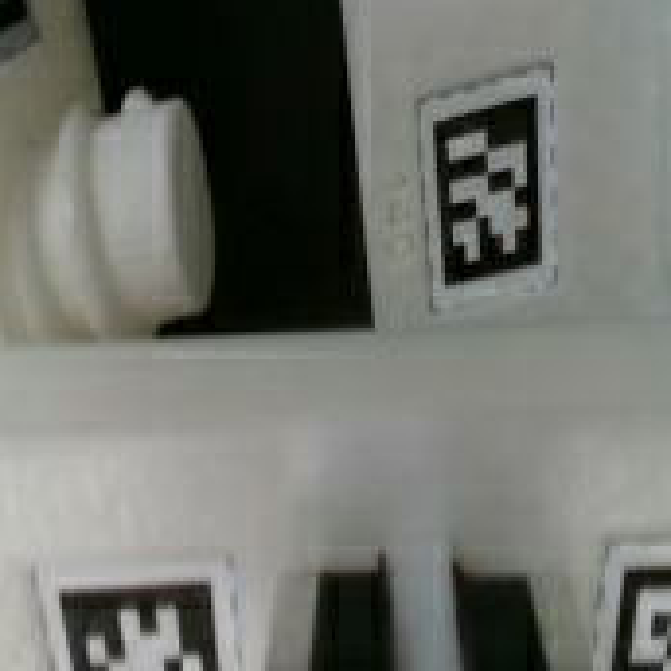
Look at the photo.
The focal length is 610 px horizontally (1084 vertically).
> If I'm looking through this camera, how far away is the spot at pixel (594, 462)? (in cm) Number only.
6.6
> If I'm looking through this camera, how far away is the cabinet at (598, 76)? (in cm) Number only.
11.2
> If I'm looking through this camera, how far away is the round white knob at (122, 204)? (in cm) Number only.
9.3
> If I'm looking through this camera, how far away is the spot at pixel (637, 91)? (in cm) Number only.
11.2
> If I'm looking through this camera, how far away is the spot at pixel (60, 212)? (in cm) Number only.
9.3
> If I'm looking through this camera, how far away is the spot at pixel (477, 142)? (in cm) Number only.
11.7
